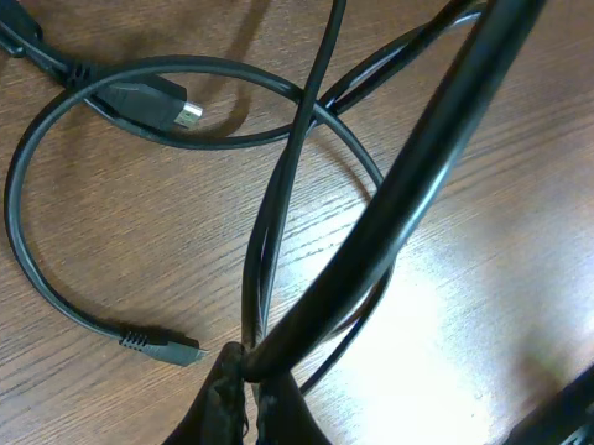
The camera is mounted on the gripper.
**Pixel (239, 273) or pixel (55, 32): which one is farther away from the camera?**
pixel (239, 273)

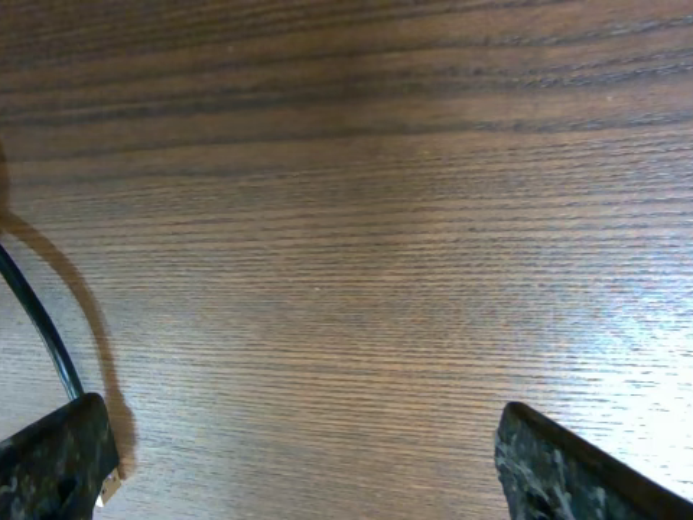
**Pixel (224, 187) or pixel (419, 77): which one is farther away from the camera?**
pixel (224, 187)

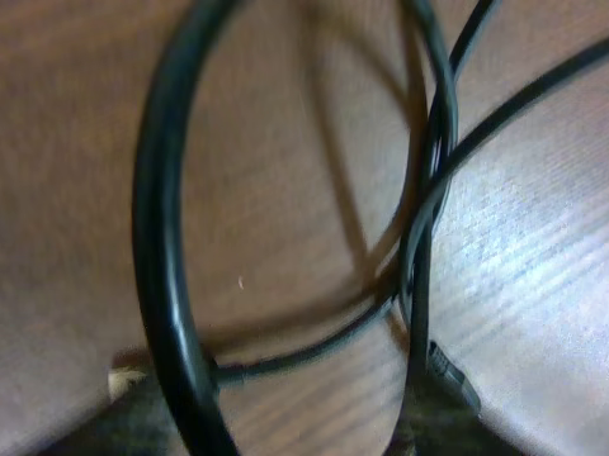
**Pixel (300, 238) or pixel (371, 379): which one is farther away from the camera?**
pixel (371, 379)

